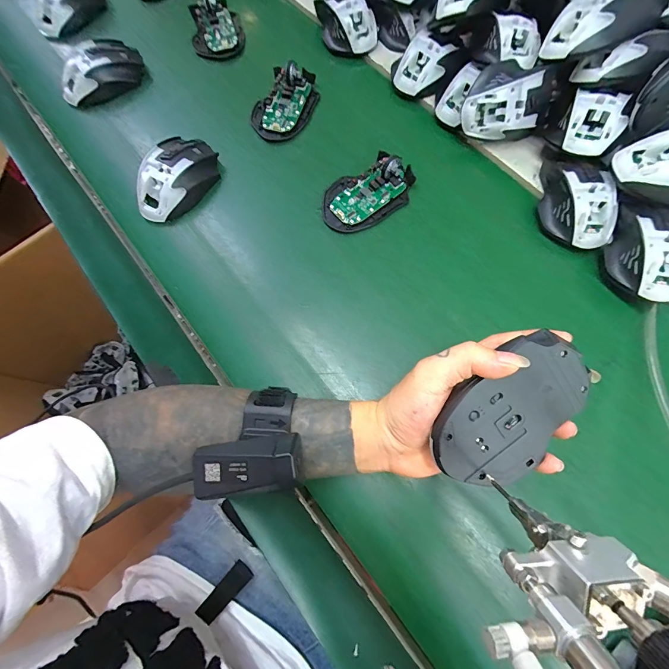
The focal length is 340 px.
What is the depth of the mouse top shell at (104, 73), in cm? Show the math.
Edge pixels: (62, 71), (147, 71)
Physical span ≈ 11.7 cm
Span in pixels = 147 - 62 = 85 px
Depth = focal length · physical span / span in pixels = 340 · 11.7 / 85 = 46.8 cm
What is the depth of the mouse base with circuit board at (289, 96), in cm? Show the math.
Edge pixels: (305, 68), (267, 141)
Physical span ≈ 10.6 cm
Span in pixels = √((305 - 267)² + (141 - 68)²) = 82 px
Depth = focal length · physical span / span in pixels = 340 · 10.6 / 82 = 44.0 cm
